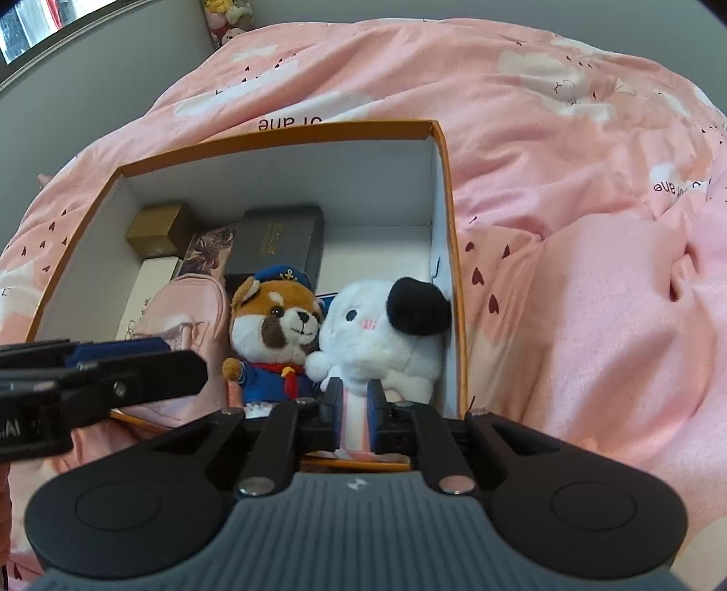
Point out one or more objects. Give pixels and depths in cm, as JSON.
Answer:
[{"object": "pink bed", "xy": [568, 205], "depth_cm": 27.4}, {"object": "white dog plush", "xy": [386, 337], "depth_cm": 17.5}, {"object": "orange box", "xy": [448, 191], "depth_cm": 17.1}]

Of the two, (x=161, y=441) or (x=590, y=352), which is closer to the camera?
(x=161, y=441)

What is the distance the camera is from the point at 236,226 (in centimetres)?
30.6

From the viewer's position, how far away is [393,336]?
175 millimetres

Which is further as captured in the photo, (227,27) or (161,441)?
(227,27)

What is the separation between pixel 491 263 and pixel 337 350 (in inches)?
5.81

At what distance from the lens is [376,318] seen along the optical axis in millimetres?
181

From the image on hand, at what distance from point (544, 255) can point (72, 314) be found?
37.6 centimetres

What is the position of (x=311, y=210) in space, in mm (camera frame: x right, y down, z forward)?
(-40, -84, 287)

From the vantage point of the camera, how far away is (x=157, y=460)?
58 mm

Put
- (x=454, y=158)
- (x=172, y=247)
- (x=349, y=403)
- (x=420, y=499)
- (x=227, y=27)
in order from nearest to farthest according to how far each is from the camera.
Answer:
(x=420, y=499), (x=349, y=403), (x=172, y=247), (x=454, y=158), (x=227, y=27)

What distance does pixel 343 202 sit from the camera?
0.286m

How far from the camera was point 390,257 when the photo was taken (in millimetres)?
287

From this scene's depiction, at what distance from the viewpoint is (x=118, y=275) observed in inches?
10.61

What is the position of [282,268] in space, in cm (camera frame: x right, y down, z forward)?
(-5.3, -2.7, 24.0)

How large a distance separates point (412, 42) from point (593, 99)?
31.7cm

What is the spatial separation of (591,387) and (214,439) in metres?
0.147

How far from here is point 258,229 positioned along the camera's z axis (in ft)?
0.928
